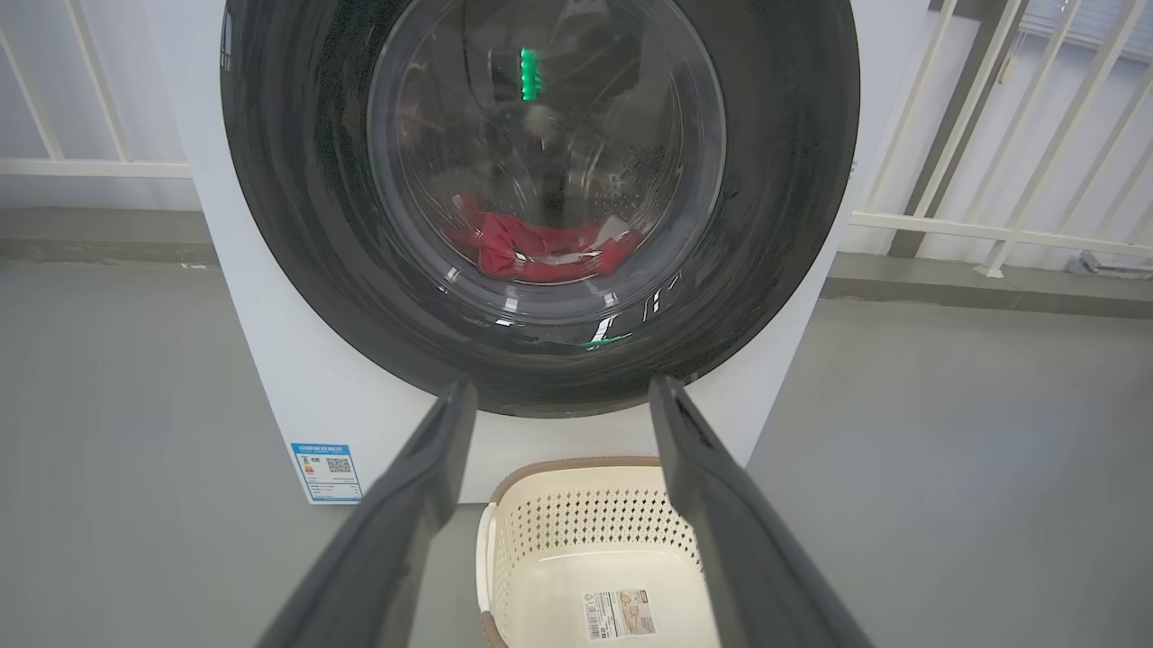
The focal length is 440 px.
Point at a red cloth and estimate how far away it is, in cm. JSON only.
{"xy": [498, 235], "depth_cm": 44.2}
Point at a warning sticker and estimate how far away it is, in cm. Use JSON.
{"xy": [618, 613], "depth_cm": 47.1}
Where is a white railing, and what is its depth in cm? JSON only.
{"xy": [1014, 232], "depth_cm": 112.8}
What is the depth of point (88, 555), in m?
0.461
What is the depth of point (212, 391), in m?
0.698
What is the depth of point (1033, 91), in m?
0.935
